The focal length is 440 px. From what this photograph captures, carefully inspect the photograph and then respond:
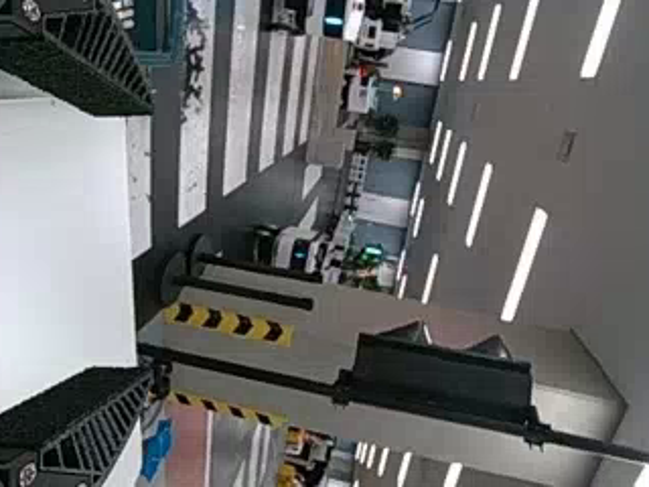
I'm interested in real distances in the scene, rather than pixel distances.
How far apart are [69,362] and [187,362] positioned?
129.8 cm

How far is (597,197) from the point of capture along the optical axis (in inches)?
124.75

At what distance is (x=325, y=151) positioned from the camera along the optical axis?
22.248ft

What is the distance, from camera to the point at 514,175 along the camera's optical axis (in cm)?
516.3

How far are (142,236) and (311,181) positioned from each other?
18.473 ft

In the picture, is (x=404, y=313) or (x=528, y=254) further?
(x=528, y=254)

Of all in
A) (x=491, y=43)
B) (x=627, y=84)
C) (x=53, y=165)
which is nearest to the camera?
(x=53, y=165)

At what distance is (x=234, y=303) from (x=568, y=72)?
3.69 m

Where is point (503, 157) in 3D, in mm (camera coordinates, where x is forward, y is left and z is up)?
(5673, -2310, 1112)

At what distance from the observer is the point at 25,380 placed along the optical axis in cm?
52.4

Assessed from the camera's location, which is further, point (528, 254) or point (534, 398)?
point (528, 254)

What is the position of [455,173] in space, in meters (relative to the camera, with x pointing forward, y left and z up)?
(8.752, -2.593, 1.391)

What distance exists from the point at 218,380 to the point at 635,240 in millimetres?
2701

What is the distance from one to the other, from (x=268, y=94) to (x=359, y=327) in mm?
2381

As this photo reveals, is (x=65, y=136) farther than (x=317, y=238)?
No

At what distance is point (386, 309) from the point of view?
10.087ft

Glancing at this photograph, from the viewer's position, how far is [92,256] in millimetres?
608

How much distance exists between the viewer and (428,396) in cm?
181.4

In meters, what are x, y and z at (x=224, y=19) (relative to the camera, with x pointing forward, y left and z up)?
(2.735, 0.631, 1.411)

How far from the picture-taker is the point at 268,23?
11.907 ft

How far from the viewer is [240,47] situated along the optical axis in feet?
10.21

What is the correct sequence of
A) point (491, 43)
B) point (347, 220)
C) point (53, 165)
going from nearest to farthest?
point (53, 165), point (491, 43), point (347, 220)

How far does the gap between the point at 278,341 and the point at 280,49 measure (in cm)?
287.4
